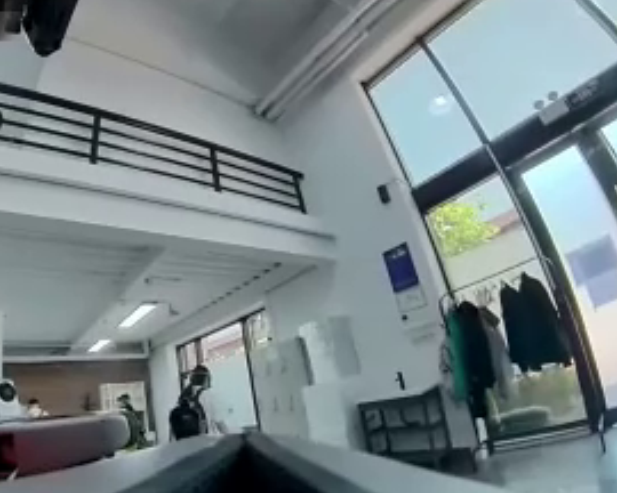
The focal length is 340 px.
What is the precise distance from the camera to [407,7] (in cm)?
374.2

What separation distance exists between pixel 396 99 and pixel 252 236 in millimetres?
2614

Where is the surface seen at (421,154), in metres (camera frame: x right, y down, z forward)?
(1.323, -1.068, 3.934)

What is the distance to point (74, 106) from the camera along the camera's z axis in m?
2.639

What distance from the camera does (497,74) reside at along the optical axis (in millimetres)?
3409

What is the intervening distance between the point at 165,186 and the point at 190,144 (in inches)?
40.57

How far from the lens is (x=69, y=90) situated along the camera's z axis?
109.96 inches

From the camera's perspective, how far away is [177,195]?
279.4cm

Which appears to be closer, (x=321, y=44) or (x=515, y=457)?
(x=515, y=457)

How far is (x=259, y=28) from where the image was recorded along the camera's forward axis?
453.9 centimetres

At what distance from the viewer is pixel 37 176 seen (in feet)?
6.535

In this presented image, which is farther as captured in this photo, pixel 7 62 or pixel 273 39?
pixel 273 39

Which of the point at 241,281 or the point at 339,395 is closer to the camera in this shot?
the point at 339,395

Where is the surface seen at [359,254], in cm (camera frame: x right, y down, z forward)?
(58.2, 8.9, 391.6)

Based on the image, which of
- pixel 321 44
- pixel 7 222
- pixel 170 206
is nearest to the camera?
pixel 7 222

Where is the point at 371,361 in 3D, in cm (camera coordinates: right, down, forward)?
(68.6, 122.1, 358.8)

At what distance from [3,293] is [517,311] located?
551.5cm

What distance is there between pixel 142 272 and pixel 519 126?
415.2 cm

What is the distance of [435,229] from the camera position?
3772 millimetres

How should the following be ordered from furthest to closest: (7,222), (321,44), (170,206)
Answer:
1. (321,44)
2. (170,206)
3. (7,222)

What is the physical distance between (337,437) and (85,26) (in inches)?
207.06

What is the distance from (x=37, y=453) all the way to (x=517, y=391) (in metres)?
3.706

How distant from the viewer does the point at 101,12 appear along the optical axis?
3.244 meters
